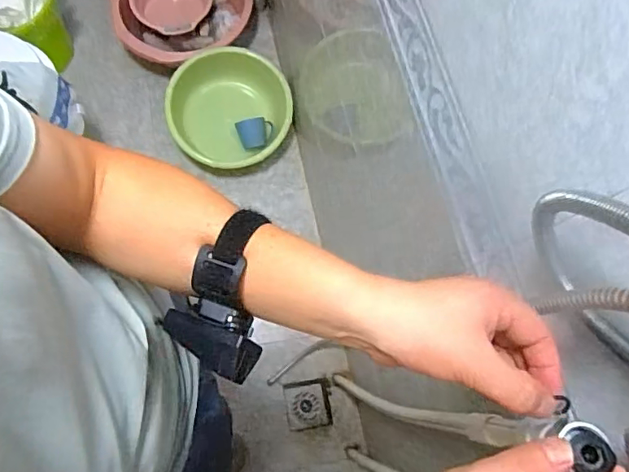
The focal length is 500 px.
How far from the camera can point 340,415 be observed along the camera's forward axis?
4.318 ft

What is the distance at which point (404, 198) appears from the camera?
145.7 centimetres

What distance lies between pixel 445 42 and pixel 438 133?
100 mm

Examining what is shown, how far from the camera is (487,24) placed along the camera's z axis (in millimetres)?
431

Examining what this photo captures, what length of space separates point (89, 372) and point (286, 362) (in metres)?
1.053

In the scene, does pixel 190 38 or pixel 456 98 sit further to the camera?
pixel 190 38

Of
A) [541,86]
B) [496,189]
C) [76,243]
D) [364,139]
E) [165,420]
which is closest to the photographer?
[76,243]

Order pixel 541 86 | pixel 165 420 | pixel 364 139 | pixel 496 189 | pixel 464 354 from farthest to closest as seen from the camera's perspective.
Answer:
pixel 364 139
pixel 496 189
pixel 165 420
pixel 541 86
pixel 464 354

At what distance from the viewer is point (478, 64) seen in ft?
1.497

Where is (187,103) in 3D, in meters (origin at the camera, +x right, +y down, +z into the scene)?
(-0.382, -0.399, 1.427)

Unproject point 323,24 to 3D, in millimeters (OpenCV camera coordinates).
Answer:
(26, -666, 1511)

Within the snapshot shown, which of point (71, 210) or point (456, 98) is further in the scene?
point (456, 98)

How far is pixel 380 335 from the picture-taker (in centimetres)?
31.9

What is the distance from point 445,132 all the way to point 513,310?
267 millimetres

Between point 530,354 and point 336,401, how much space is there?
3.406 feet

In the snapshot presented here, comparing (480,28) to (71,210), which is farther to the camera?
(480,28)

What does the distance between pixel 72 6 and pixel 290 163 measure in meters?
0.997

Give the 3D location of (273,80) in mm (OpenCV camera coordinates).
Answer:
(-122, -453, 1391)

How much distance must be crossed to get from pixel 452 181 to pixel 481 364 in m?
0.290

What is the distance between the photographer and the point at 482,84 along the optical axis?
1.515ft

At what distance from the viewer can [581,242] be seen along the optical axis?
0.388 meters

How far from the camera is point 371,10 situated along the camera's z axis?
1.437m

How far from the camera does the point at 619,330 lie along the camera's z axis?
1.199 feet
